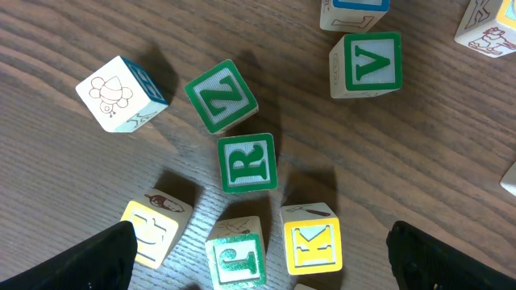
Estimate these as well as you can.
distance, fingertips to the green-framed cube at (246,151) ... 5.3 cm
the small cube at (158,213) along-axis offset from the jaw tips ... 3.9 cm
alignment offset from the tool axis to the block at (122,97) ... 7.1 cm to the left and 3.4 cm up
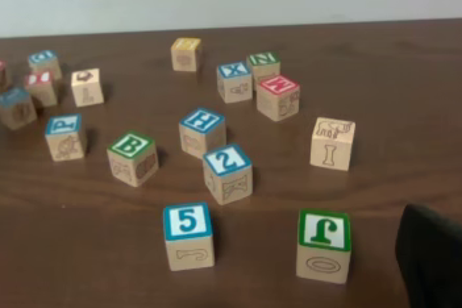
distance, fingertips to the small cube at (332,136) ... 26.8 cm
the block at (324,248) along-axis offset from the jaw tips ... 11.8 cm
